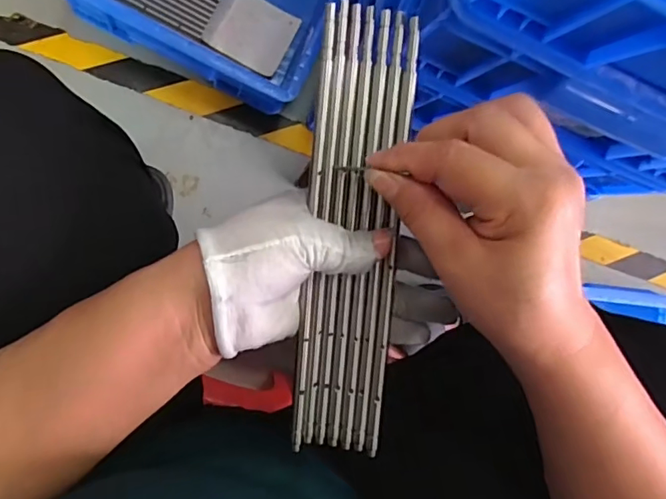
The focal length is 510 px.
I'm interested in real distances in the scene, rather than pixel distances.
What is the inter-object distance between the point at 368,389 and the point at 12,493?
7.63 inches

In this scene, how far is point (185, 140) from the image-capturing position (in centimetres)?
66.0

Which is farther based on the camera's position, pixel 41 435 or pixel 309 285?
pixel 309 285

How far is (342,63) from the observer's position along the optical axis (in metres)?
0.276

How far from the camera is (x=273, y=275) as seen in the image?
252mm

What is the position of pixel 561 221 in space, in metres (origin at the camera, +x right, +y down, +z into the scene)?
(0.097, -0.012, 0.232)

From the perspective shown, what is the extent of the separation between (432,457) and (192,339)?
0.916 ft

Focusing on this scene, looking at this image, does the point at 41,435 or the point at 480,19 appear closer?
the point at 41,435

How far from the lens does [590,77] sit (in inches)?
13.09

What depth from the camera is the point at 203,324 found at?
0.256 metres

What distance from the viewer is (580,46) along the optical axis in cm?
32.4

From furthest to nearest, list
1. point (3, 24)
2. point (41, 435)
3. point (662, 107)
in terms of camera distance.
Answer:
point (3, 24)
point (662, 107)
point (41, 435)

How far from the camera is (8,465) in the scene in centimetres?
23.0

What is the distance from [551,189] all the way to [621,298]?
584mm

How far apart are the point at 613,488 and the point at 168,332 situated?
0.768 ft

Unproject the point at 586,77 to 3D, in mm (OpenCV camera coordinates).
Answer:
(155, -107, 332)

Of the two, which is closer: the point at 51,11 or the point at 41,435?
the point at 41,435

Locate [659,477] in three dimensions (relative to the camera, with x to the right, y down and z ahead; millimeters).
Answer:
(154, 108, 268)

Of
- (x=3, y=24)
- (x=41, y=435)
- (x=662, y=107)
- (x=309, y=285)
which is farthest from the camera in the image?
(x=3, y=24)

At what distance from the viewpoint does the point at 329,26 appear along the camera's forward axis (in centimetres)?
26.8

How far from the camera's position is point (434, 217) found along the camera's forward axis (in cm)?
25.0

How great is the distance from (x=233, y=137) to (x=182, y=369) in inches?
18.71

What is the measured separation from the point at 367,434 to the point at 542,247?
0.525 feet
